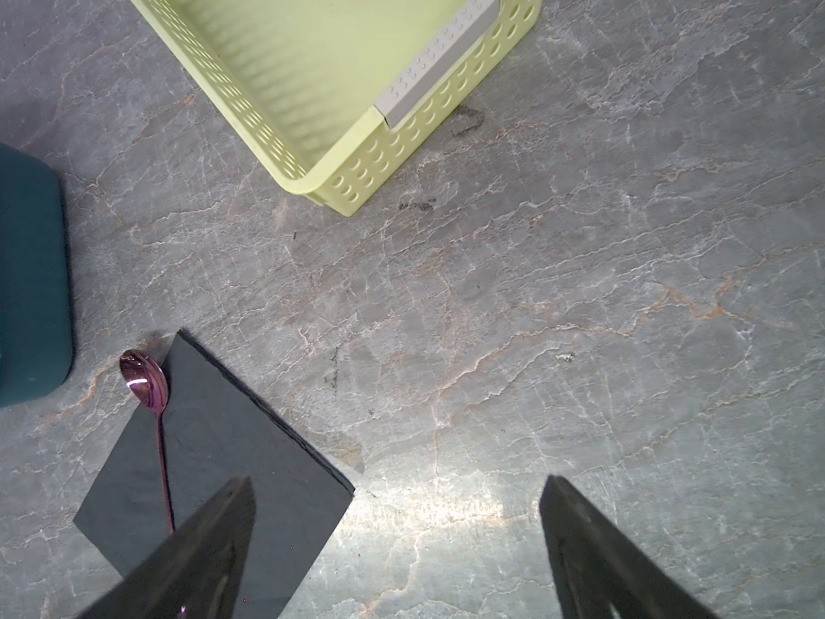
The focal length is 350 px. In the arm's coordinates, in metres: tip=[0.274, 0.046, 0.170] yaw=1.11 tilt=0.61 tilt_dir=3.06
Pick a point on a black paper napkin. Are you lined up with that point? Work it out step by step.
Black paper napkin: pixel (227, 437)
Where the gripper would land, going straight down: (448, 394)
Offset right in the image: about -0.181 m
Offset up in the image: about -0.040 m
Image right, in the arm's axes = (cos(yaw), sin(yaw)) = (cos(1.11), sin(1.11)) = (0.445, 0.896)
Image up, in the arm's axes = (-sin(yaw), cos(yaw)) = (-0.896, 0.445)
Move = offset right * image right + offset up * image up = -0.181 * (0.445, 0.896) + (-0.040) * (-0.896, 0.445) = (-0.045, -0.180) m
New position = tip + move = (0.274, 0.046) + (-0.045, -0.180) = (0.229, -0.134) m
Distance to move = sqrt((-0.045)^2 + (-0.180)^2) = 0.186 m
Lined up (within 0.02 m)? 0.186 >= 0.02, so no
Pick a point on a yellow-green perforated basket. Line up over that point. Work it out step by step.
Yellow-green perforated basket: pixel (296, 67)
Where the gripper would land, going straight down: (448, 394)
Offset right in the image: about -0.121 m
Offset up in the image: about 0.247 m
Image right, in the arm's axes = (cos(yaw), sin(yaw)) = (cos(1.11), sin(1.11)) = (0.445, 0.896)
Image up, in the arm's axes = (-sin(yaw), cos(yaw)) = (-0.896, 0.445)
Move = offset right * image right + offset up * image up = -0.121 * (0.445, 0.896) + 0.247 * (-0.896, 0.445) = (-0.275, 0.001) m
New position = tip + move = (0.274, 0.046) + (-0.275, 0.001) = (-0.001, 0.047) m
Distance to move = sqrt((-0.275)^2 + 0.001^2) = 0.275 m
Already lined up (within 0.02 m)? 0.275 >= 0.02, so no
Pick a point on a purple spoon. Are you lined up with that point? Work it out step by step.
Purple spoon: pixel (145, 379)
Where the gripper would land, going straight down: (448, 394)
Offset right in the image: about -0.249 m
Offset up in the image: about 0.005 m
Image right, in the arm's axes = (cos(yaw), sin(yaw)) = (cos(1.11), sin(1.11)) = (0.445, 0.896)
Image up, in the arm's axes = (-sin(yaw), cos(yaw)) = (-0.896, 0.445)
Move = offset right * image right + offset up * image up = -0.249 * (0.445, 0.896) + 0.005 * (-0.896, 0.445) = (-0.115, -0.221) m
New position = tip + move = (0.274, 0.046) + (-0.115, -0.221) = (0.159, -0.175) m
Distance to move = sqrt((-0.115)^2 + (-0.221)^2) = 0.249 m
Lined up (within 0.02 m)? 0.249 >= 0.02, so no
